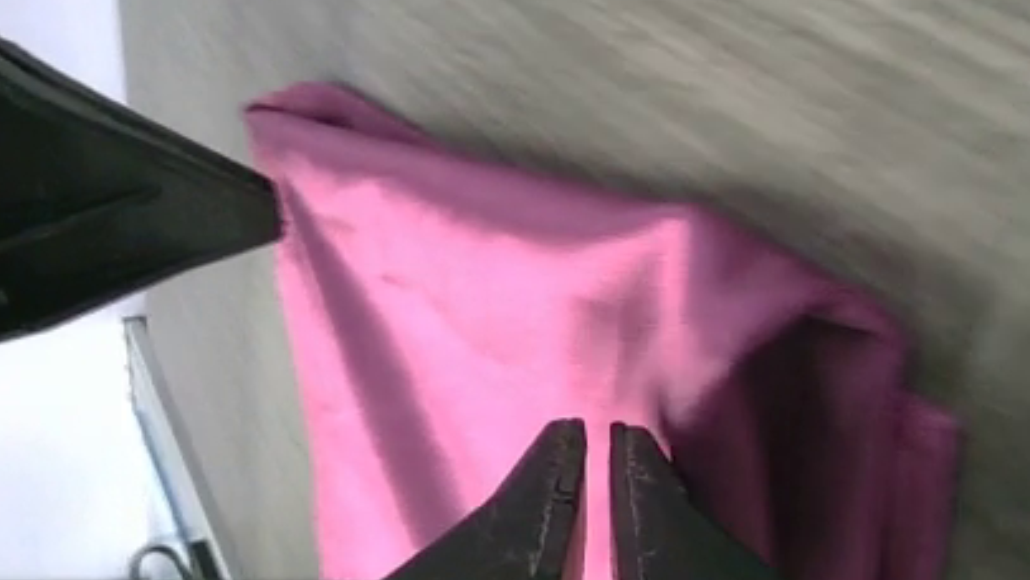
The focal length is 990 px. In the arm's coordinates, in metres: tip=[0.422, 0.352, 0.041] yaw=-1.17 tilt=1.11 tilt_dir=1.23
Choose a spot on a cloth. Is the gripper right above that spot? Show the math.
Cloth: pixel (474, 300)
Where the gripper would land: (693, 420)
Error right in the image ~ -0.050 m
Error up in the image ~ 0.012 m
Image right, in the arm's axes = (cos(yaw), sin(yaw)) = (cos(-1.17), sin(-1.17)) = (0.390, -0.921)
Image up, in the arm's axes = (-sin(yaw), cos(yaw)) = (0.921, 0.390)
Move = error right * image right + error up * image up = -0.050 * (0.390, -0.921) + 0.012 * (0.921, 0.390) = (-0.008, 0.051) m
Goal = tip + move = (0.422, 0.352) + (-0.008, 0.051) = (0.414, 0.403) m
Length of the move = sqrt((-0.008)**2 + 0.051**2) = 0.052 m
Lined up (within 0.02 m)? 0.052 >= 0.02, so no
